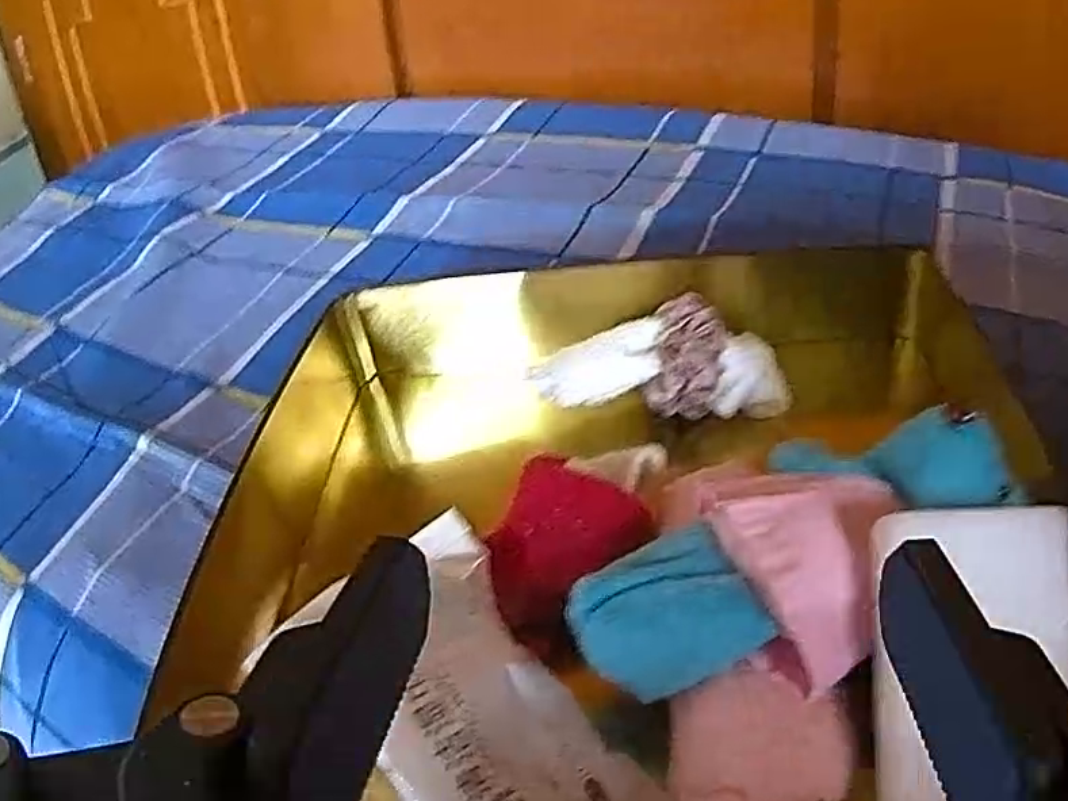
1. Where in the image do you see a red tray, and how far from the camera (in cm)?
No red tray visible
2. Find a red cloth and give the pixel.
(558, 535)
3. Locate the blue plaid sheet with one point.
(145, 250)
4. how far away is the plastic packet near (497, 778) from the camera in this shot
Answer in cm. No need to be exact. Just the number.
19
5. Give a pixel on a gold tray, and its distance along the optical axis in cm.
(389, 332), 38 centimetres
